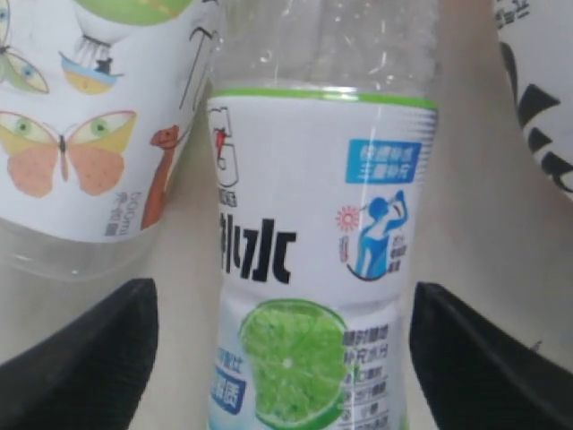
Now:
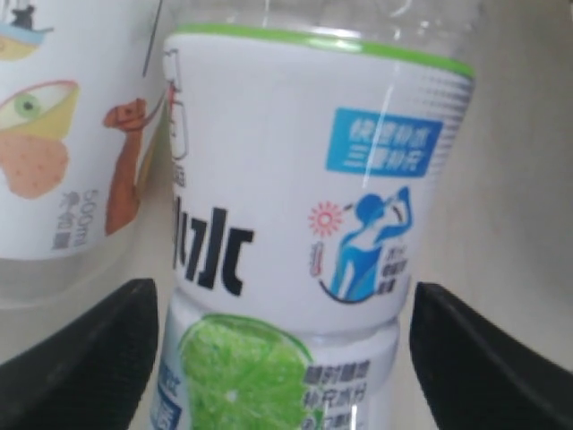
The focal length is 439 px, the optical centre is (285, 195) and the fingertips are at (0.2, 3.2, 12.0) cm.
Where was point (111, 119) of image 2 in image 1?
[155, 139]
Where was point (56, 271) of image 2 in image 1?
[103, 254]
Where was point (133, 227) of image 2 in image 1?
[158, 225]
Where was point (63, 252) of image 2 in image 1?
[111, 238]
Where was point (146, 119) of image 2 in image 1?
[178, 141]
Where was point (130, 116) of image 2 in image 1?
[168, 137]
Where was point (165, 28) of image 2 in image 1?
[198, 75]
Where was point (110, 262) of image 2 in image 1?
[139, 253]
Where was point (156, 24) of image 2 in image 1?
[191, 73]
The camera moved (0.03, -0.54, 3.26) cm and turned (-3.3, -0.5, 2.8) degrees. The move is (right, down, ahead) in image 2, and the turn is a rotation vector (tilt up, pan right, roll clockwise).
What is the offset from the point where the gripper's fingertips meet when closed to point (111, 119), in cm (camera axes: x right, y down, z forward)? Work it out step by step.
Same point in image 1: (155, 139)
Lens distortion: small
With the camera's turn undone = (155, 139) rotated by (3.3, 0.5, -2.8) degrees = (155, 120)
Disparity in x = 155 − 111 = 44 px
Pixels from centre = 155 − 285 = -130 px
Depth = (focal length × move right − pixels from centre × move ahead) / disparity = (439 × 0.03 − (-130) × 3.26) / 44 = (13.17 − (-423.8)) / 44 = 436.97 / 44 = 9.9 cm
Right of the camera = (x − centre x) × depth / focal length = (111 − 285) × 9.9 / 439 = -3.9 cm
Down from the camera = (y − centre y) × depth / focal length = (119 − 195) × 9.9 / 439 = -1.7 cm
Offset = (right, down, depth) − fingertips = (-3.9, -1.7, 9.9) − (0.2, 3.2, 12.0) = (-4.1, -4.9, -2.1) cm
Is that point where the fingertips would close? no
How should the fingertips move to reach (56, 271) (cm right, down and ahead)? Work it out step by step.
Same point in image 1: (103, 254)
Lens distortion: small
With the camera's turn undone = (103, 254) rotated by (3.3, 0.5, -2.8) degrees = (111, 237)
Disparity in x = 111 − 56 = 55 px
Pixels from centre = 111 − 285 = -174 px
Depth = (focal length × move right − pixels from centre × move ahead) / disparity = (439 × 0.03 − (-174) × 3.26) / 55 = (13.17 − (-567.24)) / 55 = 580.41 / 55 = 10.6 cm
Right of the camera = (x − centre x) × depth / focal length = (56 − 285) × 10.6 / 439 = -5.5 cm
Down from the camera = (y − centre y) × depth / focal length = (271 − 195) × 10.6 / 439 = 1.8 cm
Offset = (right, down, depth) − fingertips = (-5.5, 1.8, 10.6) − (0.2, 3.2, 12.0) = (-5.7, -1.4, -1.4) cm
Is that point where the fingertips would close? no
